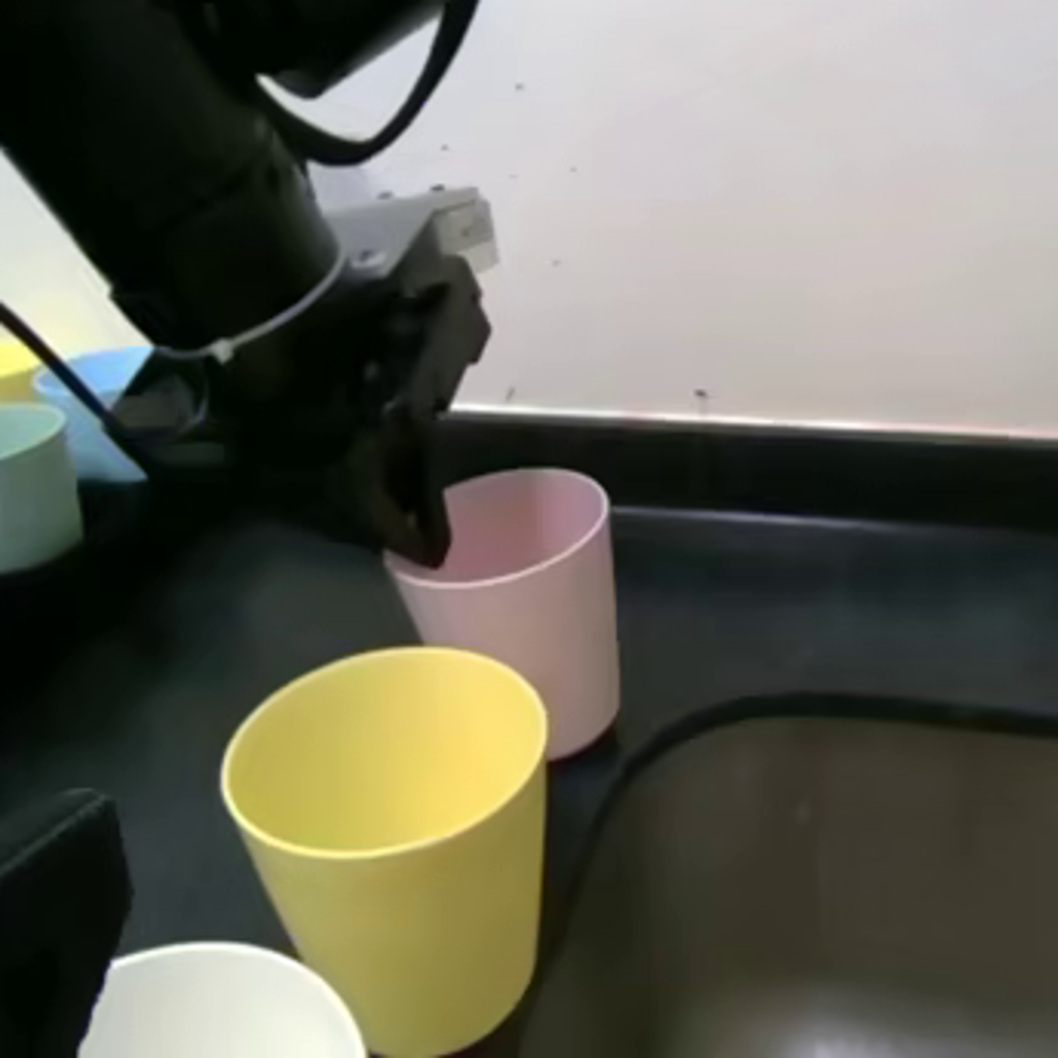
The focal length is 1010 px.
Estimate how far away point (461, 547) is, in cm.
34.4
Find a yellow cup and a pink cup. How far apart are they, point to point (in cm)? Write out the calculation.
Yellow cup: at (381, 768), depth ≈ 27.7 cm
Pink cup: at (516, 602), depth ≈ 30.3 cm
Difference across the image ≈ 5.6 cm
Depth difference = 30.3 - 27.7 = 2.6 cm
Distance = √(difference across the image² + depth difference²) = √(5.6² + 2.6²) = 6.2 cm
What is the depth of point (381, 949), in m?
0.225
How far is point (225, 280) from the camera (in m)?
0.246
